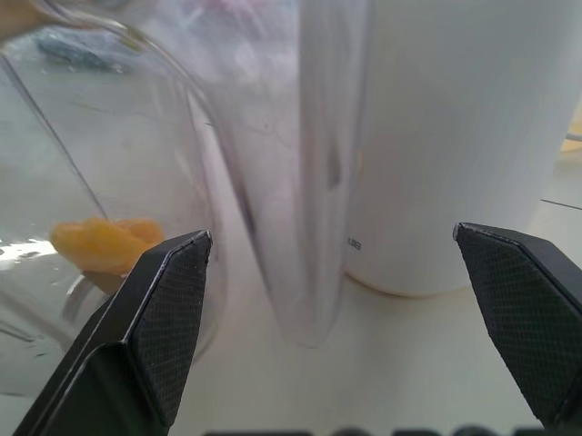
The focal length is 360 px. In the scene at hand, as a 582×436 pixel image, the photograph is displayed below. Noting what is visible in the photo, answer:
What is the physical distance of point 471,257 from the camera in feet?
0.31

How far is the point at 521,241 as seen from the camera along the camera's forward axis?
79mm

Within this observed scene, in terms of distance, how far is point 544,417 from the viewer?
6.6 centimetres

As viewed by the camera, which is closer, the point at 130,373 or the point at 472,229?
the point at 130,373

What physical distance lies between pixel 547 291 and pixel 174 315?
0.07 m

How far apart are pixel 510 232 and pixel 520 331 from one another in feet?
0.08

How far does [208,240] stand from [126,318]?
0.04 meters

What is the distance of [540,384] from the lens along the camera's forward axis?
2.67 inches

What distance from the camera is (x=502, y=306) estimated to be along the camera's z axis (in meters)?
0.08

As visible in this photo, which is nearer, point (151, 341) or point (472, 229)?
point (151, 341)

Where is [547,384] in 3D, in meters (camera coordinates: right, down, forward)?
(0.049, 0.031, 0.066)

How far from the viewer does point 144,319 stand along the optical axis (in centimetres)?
6.1

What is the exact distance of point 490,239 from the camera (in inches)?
3.37

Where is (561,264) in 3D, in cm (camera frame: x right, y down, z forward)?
(5.5, 0.9, 7.0)

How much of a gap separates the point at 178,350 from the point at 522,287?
0.237 ft

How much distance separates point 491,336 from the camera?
0.08 metres

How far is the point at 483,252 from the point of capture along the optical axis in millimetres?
88

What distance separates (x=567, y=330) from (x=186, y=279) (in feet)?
0.25

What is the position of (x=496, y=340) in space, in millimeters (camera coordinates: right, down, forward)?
(48, 28, 82)
